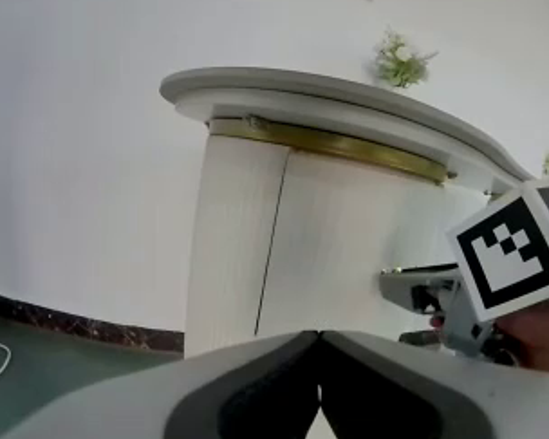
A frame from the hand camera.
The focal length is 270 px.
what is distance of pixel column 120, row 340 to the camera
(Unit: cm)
79.9
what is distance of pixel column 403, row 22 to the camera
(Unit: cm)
72.7
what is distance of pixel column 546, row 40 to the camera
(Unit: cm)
82.8
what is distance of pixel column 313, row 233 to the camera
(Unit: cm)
27.7
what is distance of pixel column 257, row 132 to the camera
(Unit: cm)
27.7
